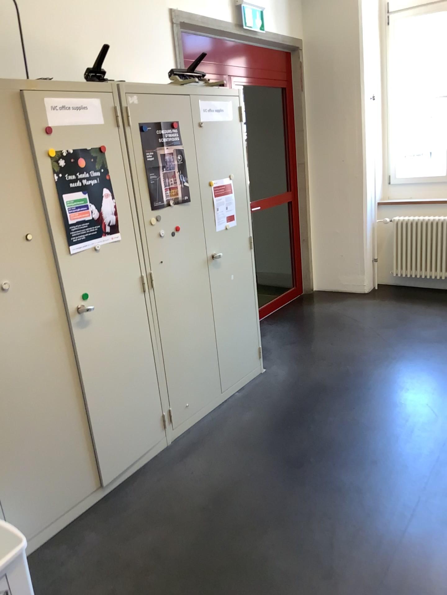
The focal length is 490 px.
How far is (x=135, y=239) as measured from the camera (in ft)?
8.02

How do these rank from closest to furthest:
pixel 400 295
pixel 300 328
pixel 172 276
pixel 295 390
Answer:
pixel 172 276 < pixel 295 390 < pixel 300 328 < pixel 400 295

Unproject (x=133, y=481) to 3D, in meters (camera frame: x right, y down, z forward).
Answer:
(-0.45, 0.95, 2.46)

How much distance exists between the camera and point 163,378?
273 cm

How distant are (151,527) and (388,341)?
7.93 ft

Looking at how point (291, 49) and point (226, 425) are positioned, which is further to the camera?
point (291, 49)

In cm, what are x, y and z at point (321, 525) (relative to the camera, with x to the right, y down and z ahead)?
(41, 98, 206)

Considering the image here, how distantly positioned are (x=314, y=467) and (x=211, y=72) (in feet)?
9.51

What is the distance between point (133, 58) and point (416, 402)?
268cm

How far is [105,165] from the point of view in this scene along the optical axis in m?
2.25

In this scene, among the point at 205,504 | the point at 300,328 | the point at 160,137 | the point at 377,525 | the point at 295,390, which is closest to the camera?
the point at 377,525

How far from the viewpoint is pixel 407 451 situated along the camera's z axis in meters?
2.49

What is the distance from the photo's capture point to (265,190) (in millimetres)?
4848

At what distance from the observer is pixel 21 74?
7.82 ft

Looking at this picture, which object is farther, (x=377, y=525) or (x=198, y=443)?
(x=198, y=443)

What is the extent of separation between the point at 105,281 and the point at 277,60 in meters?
3.11

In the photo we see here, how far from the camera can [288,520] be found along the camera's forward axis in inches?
83.0

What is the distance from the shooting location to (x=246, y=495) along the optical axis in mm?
2291

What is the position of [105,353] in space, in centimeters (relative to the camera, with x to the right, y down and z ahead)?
(-56, 30, 236)

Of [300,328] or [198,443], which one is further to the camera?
[300,328]

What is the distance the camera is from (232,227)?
3.12m

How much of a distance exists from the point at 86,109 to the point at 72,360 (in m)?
1.10

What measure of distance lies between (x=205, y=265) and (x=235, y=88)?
1.11 m
